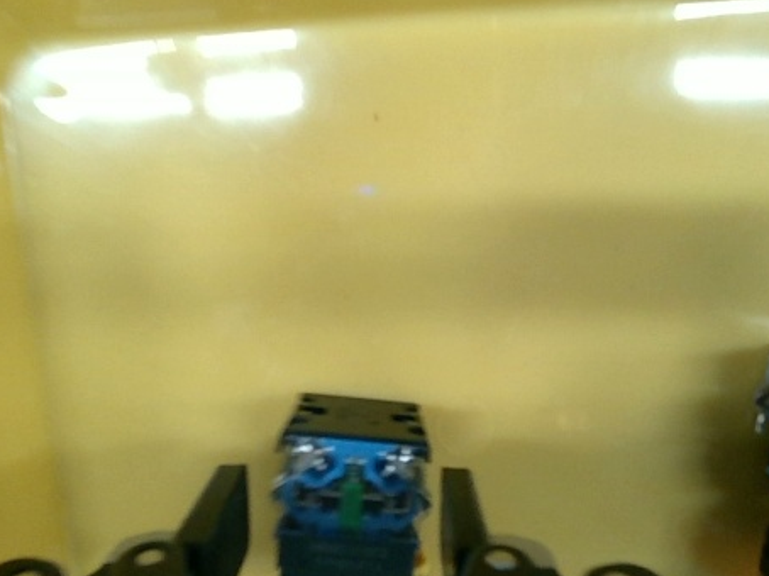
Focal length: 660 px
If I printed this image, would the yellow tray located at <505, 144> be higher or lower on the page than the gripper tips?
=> Higher.
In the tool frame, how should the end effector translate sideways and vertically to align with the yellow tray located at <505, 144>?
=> Right: 41mm and up: 90mm.
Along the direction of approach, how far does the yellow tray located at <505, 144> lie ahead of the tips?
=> 16mm.
